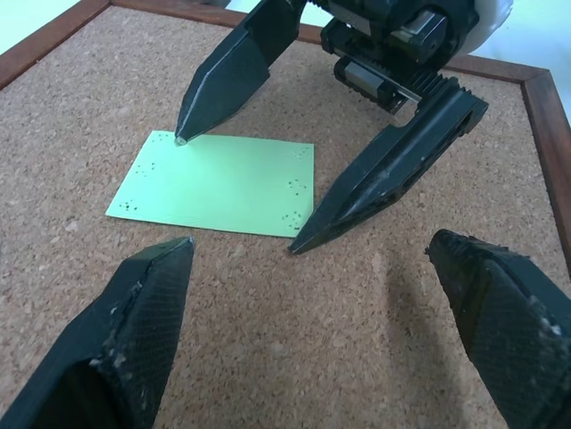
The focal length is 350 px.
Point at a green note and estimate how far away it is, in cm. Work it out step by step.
Position in the image: (219, 182)
Opposite edges: (127, 172), (312, 192)
Apparent span = sqrt((312 - 127)**2 + (192 - 172)**2) = 186 px
Real span ~ 7.5 cm
Depth = focal length * real span / apparent span = 350 * 7.5 / 186 = 14.1 cm
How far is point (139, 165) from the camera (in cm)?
14.5
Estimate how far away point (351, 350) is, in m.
0.106
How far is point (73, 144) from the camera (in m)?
0.150
